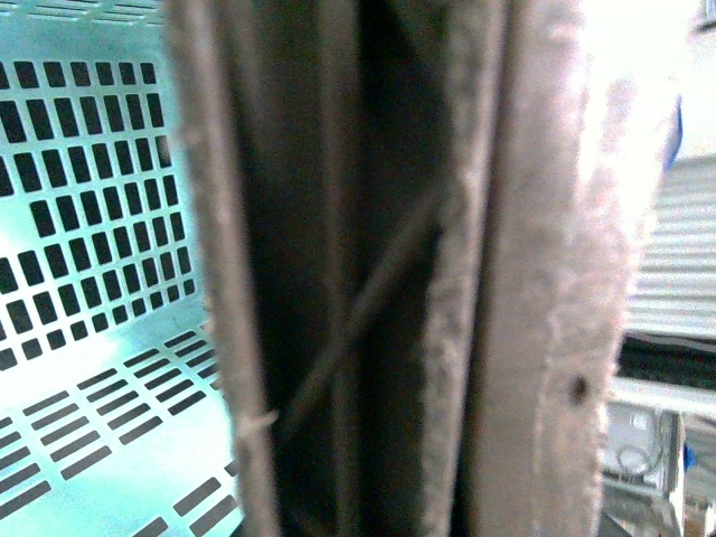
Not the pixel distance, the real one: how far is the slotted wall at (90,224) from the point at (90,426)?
0.119 m.

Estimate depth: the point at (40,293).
0.260 m.

